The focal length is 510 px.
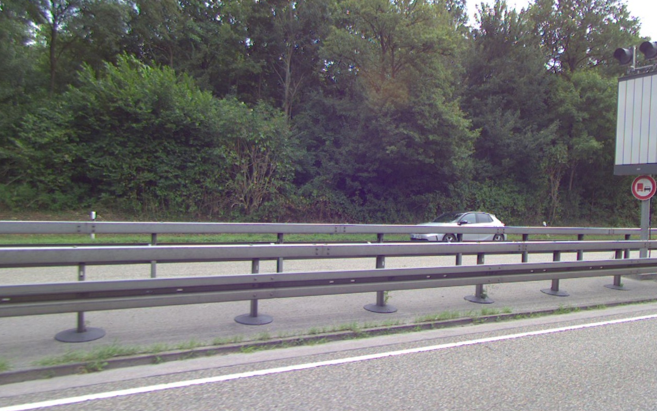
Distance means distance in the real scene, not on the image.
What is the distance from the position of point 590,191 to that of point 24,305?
40.4m

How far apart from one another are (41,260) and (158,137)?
59.7ft

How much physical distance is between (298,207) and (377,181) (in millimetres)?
5460

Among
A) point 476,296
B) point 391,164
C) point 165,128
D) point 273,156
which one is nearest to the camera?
point 476,296

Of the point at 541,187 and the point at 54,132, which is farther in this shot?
the point at 541,187

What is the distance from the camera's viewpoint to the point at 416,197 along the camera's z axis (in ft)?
97.7

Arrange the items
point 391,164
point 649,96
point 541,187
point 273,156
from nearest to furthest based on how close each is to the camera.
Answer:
point 649,96, point 273,156, point 391,164, point 541,187

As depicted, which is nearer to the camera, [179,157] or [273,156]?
[179,157]

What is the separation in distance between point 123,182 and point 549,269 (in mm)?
19627

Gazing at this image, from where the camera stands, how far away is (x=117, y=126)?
2270cm

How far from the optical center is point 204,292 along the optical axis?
611 centimetres

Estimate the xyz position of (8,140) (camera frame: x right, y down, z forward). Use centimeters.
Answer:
(-1372, -266, 2281)

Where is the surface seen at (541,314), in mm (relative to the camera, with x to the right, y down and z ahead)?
(3280, 1603, 7660)

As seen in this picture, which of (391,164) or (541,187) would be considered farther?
(541,187)

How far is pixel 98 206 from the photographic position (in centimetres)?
2213

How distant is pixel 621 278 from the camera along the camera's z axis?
38.9 feet

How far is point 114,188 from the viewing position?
21.9 metres

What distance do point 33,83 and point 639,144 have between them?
24317mm

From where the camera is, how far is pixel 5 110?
2312cm

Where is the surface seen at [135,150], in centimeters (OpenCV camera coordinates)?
(-829, -227, 2264)

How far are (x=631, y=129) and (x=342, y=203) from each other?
16.4 metres

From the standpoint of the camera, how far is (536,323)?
693 centimetres

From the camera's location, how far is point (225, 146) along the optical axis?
23.5 metres
